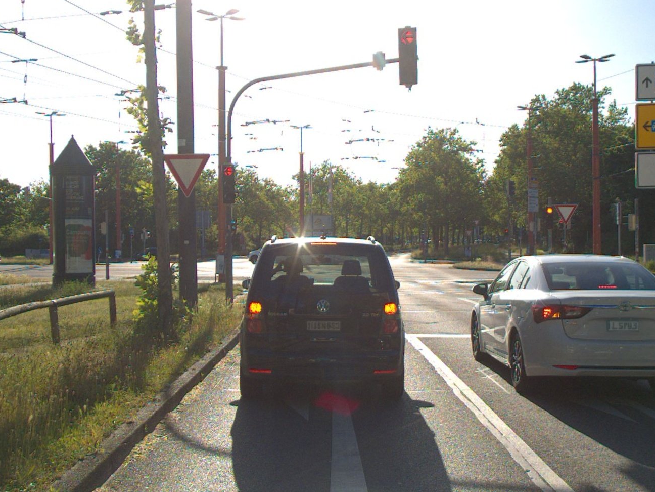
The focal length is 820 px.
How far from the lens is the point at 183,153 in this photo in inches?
572

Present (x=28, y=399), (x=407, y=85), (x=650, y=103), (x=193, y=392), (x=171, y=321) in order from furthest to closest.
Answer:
(x=650, y=103), (x=407, y=85), (x=171, y=321), (x=193, y=392), (x=28, y=399)

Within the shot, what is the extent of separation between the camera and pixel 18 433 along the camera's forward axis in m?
6.04

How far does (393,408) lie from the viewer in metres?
7.87

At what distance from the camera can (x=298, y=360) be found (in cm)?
805

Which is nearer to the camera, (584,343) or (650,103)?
(584,343)

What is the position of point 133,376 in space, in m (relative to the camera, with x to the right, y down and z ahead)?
(-1.98, 1.26, 8.33)

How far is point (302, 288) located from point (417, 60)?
27.8ft

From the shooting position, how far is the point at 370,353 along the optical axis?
7.94 metres

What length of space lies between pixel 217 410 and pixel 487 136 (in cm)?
3180

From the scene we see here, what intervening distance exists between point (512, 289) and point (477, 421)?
2952 millimetres

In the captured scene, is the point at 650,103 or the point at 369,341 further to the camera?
the point at 650,103

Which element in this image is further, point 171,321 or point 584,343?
point 171,321

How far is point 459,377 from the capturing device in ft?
32.8

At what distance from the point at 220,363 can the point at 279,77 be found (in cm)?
856

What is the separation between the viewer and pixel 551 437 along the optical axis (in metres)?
6.71

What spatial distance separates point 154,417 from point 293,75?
1194 centimetres

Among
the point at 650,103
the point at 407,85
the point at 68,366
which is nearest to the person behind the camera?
the point at 68,366

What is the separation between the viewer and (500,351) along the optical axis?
405 inches

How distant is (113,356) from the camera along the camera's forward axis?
9.37m

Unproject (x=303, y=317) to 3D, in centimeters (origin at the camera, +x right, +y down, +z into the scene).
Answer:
(-22, 64, 767)

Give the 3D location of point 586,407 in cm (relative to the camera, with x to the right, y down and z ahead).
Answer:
(255, 151, 802)

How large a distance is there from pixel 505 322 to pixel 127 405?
469 centimetres
